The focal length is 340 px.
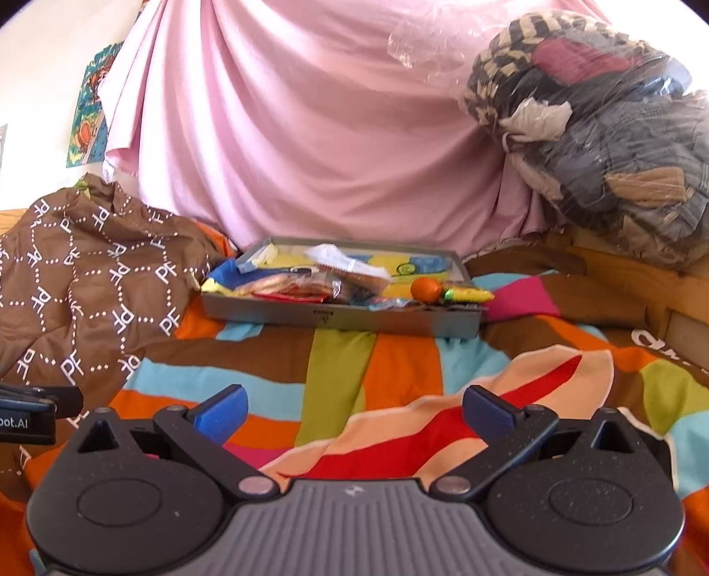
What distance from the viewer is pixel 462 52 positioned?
17.83 inches

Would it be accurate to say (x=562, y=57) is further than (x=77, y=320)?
Yes

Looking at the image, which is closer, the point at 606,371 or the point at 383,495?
the point at 383,495

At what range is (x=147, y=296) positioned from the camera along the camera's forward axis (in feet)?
1.210

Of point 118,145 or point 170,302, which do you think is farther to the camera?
point 118,145

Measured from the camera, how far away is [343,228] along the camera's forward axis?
0.600 meters

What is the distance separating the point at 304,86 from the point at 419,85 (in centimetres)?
23.0

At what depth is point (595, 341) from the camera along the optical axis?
0.272 m

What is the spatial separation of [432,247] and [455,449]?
1.438 feet

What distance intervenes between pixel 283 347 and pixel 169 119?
22.20 inches

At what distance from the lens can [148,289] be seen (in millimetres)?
373

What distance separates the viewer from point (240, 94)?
59.2 cm

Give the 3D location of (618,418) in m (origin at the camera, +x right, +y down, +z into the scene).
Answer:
(0.072, 0.034, 0.066)

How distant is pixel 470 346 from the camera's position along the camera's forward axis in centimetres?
36.4

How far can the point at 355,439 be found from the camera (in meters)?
0.270

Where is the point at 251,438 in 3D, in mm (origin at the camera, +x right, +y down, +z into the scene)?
(-92, 133, 268)

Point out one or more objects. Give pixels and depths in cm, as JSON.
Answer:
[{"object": "brown patterned blanket", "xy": [80, 273], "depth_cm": 33.5}, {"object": "small orange ball", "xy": [426, 289], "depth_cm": 37.1}, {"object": "shallow grey tray", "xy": [339, 316], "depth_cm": 37.9}, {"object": "colourful bedspread", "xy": [352, 368], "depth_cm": 34.0}, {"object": "white packet", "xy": [348, 264], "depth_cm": 36.8}, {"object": "pink sheet", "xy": [316, 128], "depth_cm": 60.4}]

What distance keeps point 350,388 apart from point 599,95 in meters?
0.495
